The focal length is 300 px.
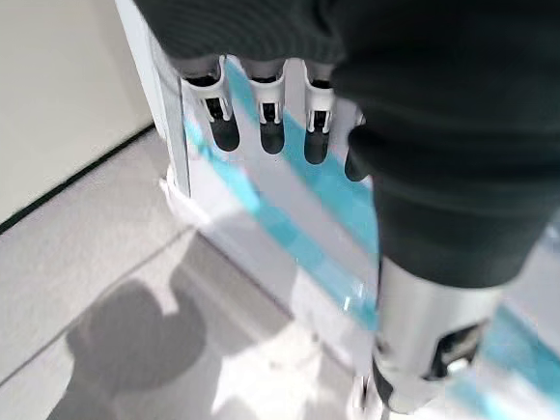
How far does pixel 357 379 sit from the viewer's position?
634mm

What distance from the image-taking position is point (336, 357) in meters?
0.635

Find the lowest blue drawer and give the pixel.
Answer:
[300,237]

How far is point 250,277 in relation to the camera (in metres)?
0.637

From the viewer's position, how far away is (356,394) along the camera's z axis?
62.5 cm
